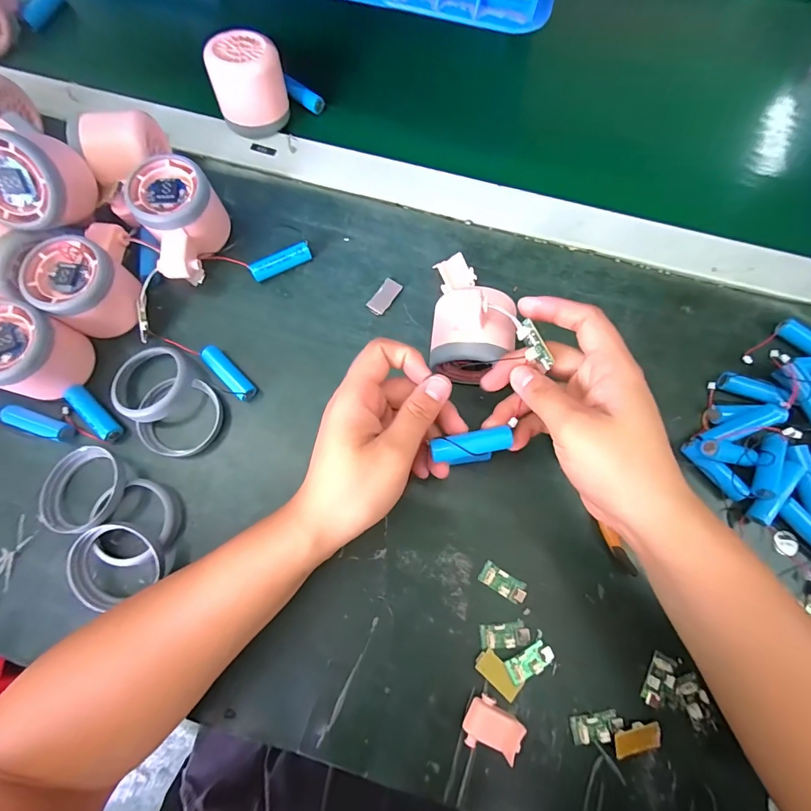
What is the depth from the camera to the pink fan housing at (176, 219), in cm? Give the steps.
Edge pixels: (143, 163), (202, 281)
Real span across the view ≈ 10.3 cm
Span in the image = √((202 − 143)² + (281 − 163)²) = 132 px
Focal length ≈ 410 px
Distance from the camera = focal length × real span ÷ span in the image = 410 × 10.3 ÷ 132 = 32.0 cm
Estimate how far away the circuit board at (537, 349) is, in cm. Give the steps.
Edge pixels: (521, 321), (548, 372)
Real span across the view ≈ 3.3 cm
Span in the image = √((548 − 521)² + (372 − 321)²) = 58 px
Distance from the camera = focal length × real span ÷ span in the image = 410 × 3.3 ÷ 58 = 23.3 cm
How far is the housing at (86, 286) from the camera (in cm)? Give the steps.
Edge pixels: (23, 258), (138, 321)
Real span across the view ≈ 9.5 cm
Span in the image = √((138 − 23)² + (321 − 258)²) = 131 px
Distance from the camera = focal length × real span ÷ span in the image = 410 × 9.5 ÷ 131 = 29.7 cm
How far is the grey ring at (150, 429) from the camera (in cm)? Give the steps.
Edge pixels: (135, 423), (223, 423)
Real span across the view ≈ 6.5 cm
Span in the image = 223 − 135 = 88 px
Distance from the camera = focal length × real span ÷ span in the image = 410 × 6.5 ÷ 88 = 30.3 cm
